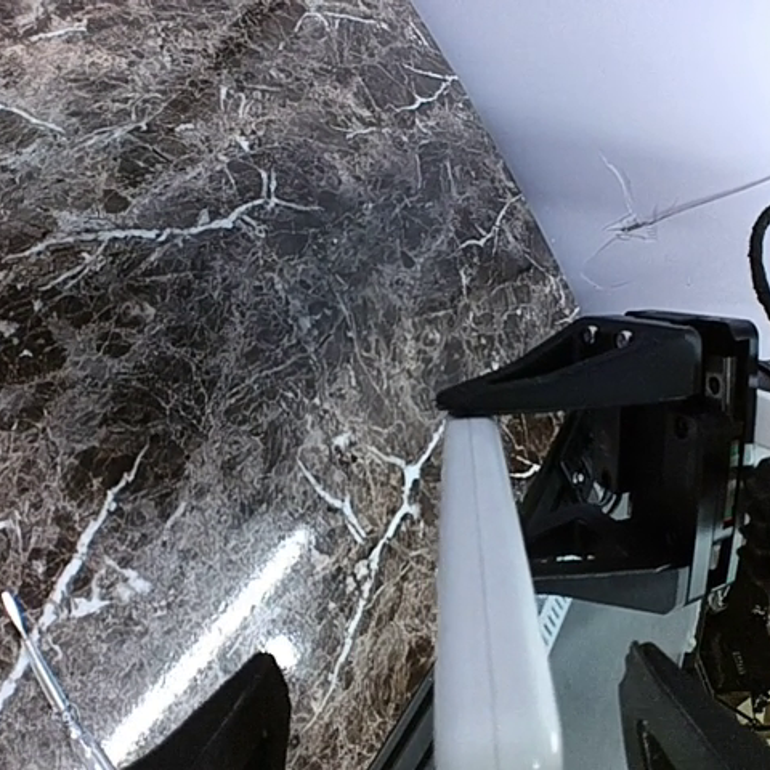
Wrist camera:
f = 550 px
Gripper-frame vertical error to the remote at [482, 610]?
A: 2.1 centimeters up
B: 2.1 centimeters down
Answer: A
Compute the lateral displacement of the remote at [482, 610] from the center of the fingertips.
Answer: 0.4 centimeters right
